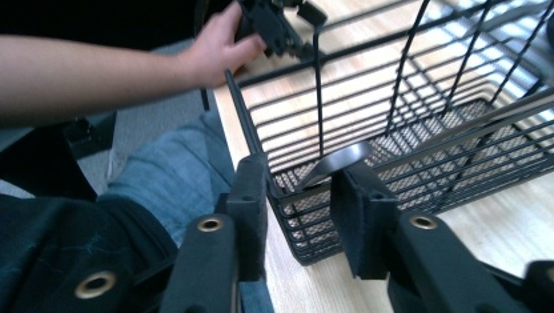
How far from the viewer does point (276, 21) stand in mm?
315

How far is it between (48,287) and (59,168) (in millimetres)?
307

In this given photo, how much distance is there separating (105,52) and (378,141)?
307 millimetres

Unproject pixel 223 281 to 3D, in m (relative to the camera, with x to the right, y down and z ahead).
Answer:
(-0.010, 0.023, 0.053)

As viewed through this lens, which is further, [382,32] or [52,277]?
[382,32]

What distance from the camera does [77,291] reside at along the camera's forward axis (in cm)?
5.4

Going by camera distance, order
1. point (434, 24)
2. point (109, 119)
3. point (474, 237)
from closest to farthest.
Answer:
point (434, 24) < point (474, 237) < point (109, 119)

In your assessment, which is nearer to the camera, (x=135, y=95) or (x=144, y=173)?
(x=135, y=95)

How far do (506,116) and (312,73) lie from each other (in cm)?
25.2

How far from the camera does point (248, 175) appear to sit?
0.087 meters

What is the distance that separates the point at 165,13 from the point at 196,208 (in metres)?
1.090

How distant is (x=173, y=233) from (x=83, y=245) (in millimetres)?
104

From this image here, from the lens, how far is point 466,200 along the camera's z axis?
9.02 inches

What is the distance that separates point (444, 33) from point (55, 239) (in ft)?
1.530

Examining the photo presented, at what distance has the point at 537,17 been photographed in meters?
0.337

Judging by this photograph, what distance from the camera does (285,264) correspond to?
22.9 cm

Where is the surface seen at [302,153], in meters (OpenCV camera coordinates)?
(0.026, -0.003, 0.290)

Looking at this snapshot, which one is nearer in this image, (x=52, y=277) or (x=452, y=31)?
(x=52, y=277)

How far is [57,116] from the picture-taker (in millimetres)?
307

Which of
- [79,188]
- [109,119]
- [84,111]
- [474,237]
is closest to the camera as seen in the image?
[474,237]

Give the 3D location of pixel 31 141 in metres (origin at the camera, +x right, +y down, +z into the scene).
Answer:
(-0.341, -0.020, 0.396)

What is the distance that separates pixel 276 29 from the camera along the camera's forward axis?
31.6cm

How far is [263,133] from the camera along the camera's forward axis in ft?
1.038
